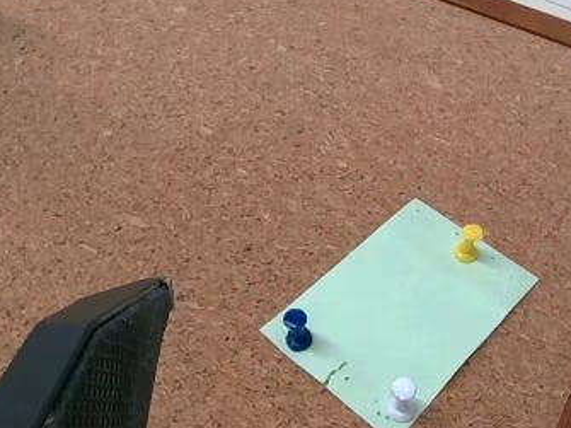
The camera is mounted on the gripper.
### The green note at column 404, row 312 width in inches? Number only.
1.9

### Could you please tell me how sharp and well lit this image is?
Evenly lit, slightly soft focus.

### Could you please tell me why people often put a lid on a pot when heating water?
A lid keeps heat and steam in, so the water boils sooner.

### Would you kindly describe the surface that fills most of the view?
It is a brown, speckled cork board.

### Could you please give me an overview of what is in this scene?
A pale green sheet of paper lies on a brown cork surface, with a blue, a yellow and a white push pin stuck in it. A dark gripper finger reaches in from the lower left, and a bit of wooden edging shows at the upper right.

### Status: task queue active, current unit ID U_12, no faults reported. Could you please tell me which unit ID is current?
The current unit ID is U_12.

